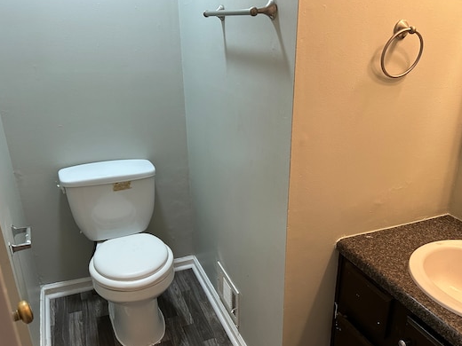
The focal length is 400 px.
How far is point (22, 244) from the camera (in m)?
1.55
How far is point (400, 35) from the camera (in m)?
1.19
